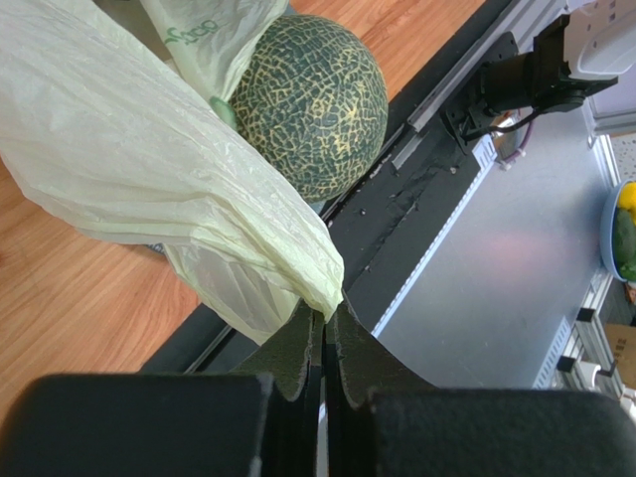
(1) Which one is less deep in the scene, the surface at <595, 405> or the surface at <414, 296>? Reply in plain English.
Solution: Comparing the surface at <595, 405> with the surface at <414, 296>, the nearer to the camera is the surface at <595, 405>.
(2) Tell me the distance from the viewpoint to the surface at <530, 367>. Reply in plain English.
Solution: Looking through the camera, the surface at <530, 367> is about 65.0 centimeters away.
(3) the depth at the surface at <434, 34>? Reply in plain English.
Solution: The camera is separated from the surface at <434, 34> by 49.0 centimeters.
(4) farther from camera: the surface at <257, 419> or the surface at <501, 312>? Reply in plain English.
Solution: Given the surface at <257, 419> and the surface at <501, 312>, the farther one from the lens is the surface at <501, 312>.
